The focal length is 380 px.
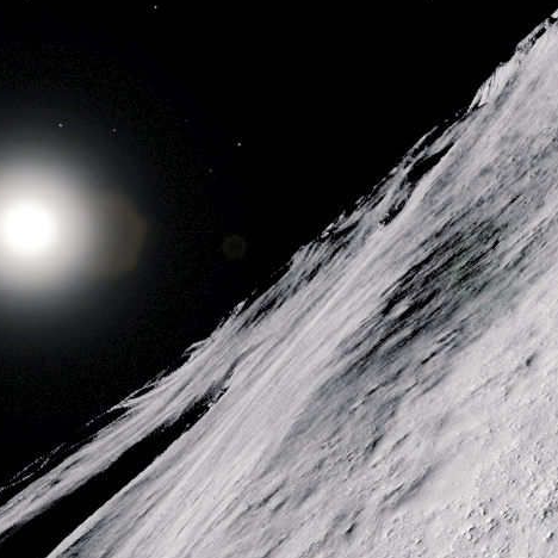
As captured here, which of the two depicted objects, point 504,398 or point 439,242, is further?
point 439,242

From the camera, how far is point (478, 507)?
519 centimetres

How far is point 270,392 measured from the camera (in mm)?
30075

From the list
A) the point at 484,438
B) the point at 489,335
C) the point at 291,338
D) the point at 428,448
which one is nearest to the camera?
the point at 484,438

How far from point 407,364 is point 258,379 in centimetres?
5347

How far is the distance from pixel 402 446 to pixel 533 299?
19.3 feet

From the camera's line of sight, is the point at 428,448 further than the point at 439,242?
No

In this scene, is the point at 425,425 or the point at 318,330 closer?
the point at 425,425

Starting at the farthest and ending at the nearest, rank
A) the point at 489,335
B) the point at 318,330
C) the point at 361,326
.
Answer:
the point at 318,330, the point at 361,326, the point at 489,335

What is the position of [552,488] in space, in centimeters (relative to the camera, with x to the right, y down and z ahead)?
(318, 240, 451)

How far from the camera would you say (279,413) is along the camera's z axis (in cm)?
2107

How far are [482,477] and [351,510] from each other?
3067 millimetres

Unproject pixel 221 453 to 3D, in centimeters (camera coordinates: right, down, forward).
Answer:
(-404, 1233, 2834)

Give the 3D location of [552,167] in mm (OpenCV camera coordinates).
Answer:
(19314, -7889, 25763)

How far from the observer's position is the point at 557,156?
1069 inches

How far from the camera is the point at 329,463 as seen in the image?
425 inches

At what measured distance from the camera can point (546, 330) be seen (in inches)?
329

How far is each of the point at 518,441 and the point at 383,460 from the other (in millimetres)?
3500

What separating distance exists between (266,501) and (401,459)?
5.37 m

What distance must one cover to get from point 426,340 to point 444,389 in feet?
16.0

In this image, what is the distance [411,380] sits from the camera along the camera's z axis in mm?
11863

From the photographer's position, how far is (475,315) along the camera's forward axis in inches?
520

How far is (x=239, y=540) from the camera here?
10748 mm
